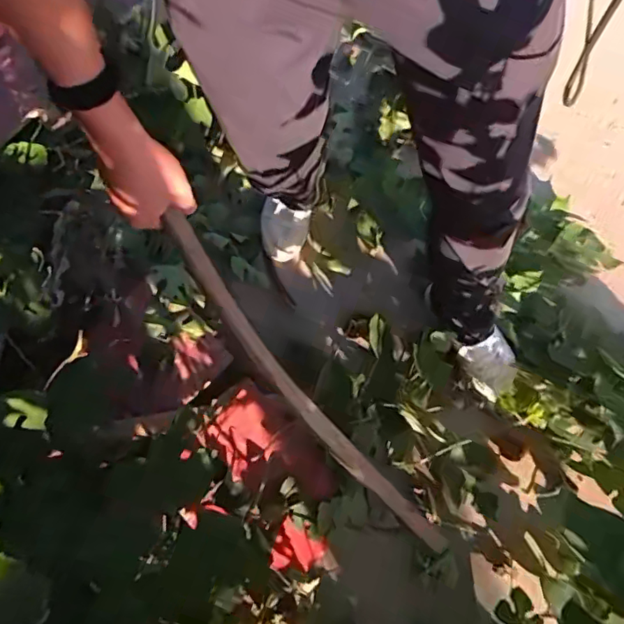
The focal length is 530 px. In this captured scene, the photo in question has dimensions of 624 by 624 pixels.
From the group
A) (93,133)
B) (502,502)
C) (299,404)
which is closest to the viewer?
(93,133)

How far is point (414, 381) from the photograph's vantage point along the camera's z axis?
111.4cm

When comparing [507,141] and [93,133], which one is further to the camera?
[507,141]

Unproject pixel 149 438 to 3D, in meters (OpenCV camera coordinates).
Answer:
(-0.322, 0.250, 1.046)

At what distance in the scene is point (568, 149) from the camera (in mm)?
1251

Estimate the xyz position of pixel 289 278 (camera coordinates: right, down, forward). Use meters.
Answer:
(-0.052, -0.077, 1.211)

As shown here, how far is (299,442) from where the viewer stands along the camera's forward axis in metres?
1.020

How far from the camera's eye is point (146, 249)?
49.30 inches

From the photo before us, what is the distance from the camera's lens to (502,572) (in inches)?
39.50

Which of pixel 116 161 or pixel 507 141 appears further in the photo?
pixel 507 141

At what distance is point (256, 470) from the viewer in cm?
104.2

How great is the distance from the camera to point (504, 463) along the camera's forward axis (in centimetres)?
106.7

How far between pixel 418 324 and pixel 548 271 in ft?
0.984

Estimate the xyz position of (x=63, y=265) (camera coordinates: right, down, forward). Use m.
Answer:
(-0.581, -0.108, 1.237)

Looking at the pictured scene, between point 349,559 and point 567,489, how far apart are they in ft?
1.456

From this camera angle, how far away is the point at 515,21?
512 millimetres

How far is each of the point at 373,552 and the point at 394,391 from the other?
0.323 m

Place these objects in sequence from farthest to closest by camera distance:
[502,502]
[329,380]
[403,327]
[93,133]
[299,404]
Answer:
1. [403,327]
2. [502,502]
3. [329,380]
4. [299,404]
5. [93,133]

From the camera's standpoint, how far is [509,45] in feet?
1.731

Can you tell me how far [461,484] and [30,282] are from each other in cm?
86.4

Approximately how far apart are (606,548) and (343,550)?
0.478 m

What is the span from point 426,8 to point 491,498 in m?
0.896

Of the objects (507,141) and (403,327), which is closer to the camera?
(507,141)
